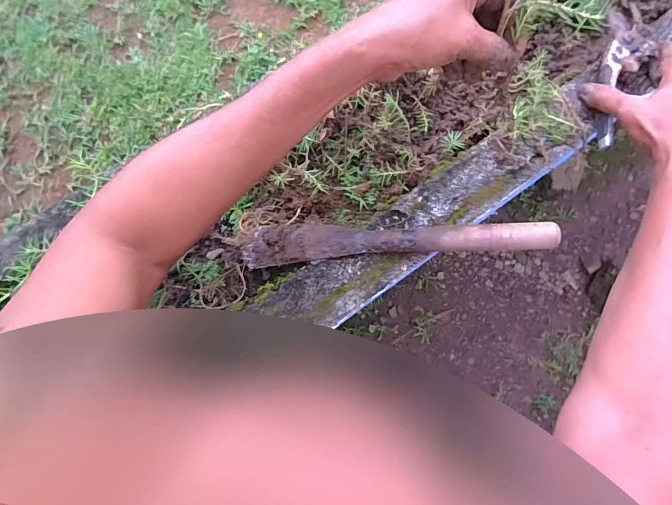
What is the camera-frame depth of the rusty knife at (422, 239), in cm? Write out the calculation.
Opposite edges: (241, 248), (558, 227)
True size across the line of sight ≈ 30.0 cm
Size in pixels = sqrt((558 - 241)^2 + (248 - 227)^2) = 318 px
Focal length ≈ 380 px
Distance from the camera = focal length * true size / size in pixels = 380 * 30.0 / 318 = 35.8 cm
